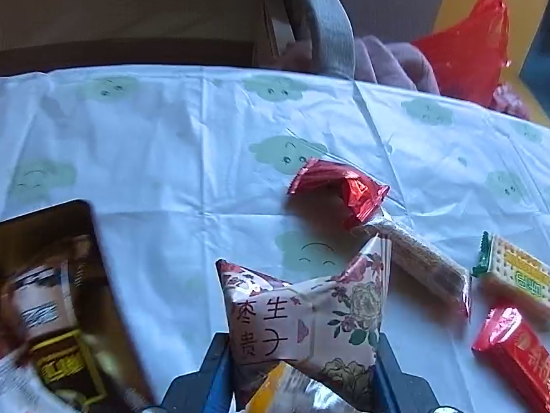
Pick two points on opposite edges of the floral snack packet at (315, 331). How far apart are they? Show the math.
Real size ≈ 4.4 cm
Opposite edges: (229, 344), (380, 322)
Size in pixels = √((380 - 229)² + (344 - 322)²) = 153 px
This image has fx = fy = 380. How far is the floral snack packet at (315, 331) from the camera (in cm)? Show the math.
Depth = focal length × real size / size in pixels = 380 × 4.4 / 153 = 10.9 cm
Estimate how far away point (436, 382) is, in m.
0.241
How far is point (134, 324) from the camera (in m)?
0.216
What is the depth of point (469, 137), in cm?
40.7
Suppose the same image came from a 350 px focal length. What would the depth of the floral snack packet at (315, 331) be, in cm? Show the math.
Depth = focal length × real size / size in pixels = 350 × 4.4 / 153 = 10.1 cm
